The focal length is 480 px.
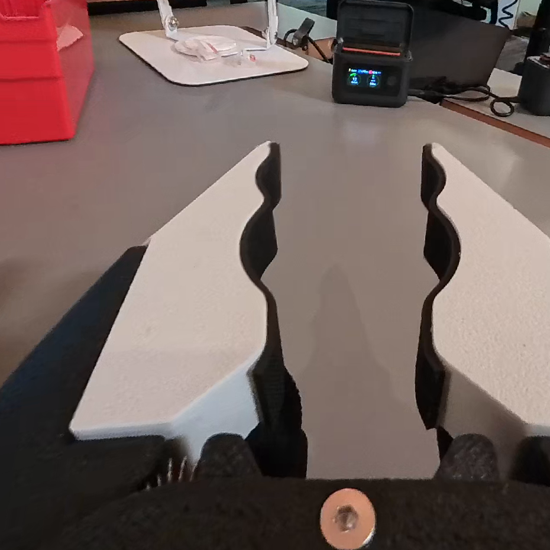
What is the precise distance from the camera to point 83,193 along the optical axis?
32.8cm

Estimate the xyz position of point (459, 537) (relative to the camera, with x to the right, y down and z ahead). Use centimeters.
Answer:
(2.0, 2.6, 5.2)

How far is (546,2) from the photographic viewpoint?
1551 mm

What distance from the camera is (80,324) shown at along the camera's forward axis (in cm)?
8.7

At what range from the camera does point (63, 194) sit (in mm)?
326

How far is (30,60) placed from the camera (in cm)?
32.9

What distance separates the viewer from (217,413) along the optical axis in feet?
0.24

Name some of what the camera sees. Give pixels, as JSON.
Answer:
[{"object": "grey table", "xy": [210, 170]}]

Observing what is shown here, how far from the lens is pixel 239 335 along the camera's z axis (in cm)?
8.1

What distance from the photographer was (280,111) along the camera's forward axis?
0.43 metres

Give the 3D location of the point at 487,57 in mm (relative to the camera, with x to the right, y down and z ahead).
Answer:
(249, -255, 487)
